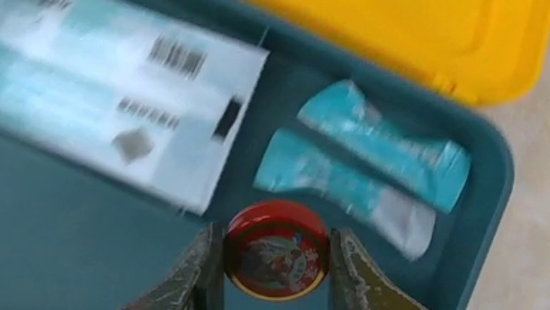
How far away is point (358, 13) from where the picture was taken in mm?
248

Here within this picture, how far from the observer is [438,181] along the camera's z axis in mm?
246

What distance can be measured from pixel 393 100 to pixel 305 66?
3.7 cm

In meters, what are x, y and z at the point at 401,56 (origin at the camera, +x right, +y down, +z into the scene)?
(0.049, -0.038, 0.239)

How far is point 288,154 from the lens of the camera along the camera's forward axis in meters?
0.236

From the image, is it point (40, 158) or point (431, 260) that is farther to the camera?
point (431, 260)

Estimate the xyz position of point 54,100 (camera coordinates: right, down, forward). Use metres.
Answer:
(-0.077, -0.019, 0.220)

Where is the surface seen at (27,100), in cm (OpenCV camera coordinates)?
(-8.7, -1.9, 22.1)

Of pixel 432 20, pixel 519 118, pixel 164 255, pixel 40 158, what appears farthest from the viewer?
pixel 519 118

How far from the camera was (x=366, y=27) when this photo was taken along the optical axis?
0.245 m

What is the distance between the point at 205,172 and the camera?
21.3 centimetres

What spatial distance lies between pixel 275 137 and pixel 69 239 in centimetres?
8.5

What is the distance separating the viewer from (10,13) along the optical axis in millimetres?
226

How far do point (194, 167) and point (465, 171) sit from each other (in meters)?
0.112

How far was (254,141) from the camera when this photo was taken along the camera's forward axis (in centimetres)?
23.9

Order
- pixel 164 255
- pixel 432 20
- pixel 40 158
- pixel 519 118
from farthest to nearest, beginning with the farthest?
1. pixel 519 118
2. pixel 432 20
3. pixel 164 255
4. pixel 40 158

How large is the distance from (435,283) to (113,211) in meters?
0.128

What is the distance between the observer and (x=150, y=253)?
23.1 cm

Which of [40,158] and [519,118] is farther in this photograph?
[519,118]

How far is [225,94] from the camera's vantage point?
0.217 m

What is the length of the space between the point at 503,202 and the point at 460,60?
0.205ft

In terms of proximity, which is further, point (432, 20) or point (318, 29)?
point (432, 20)

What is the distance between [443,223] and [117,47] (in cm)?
14.5
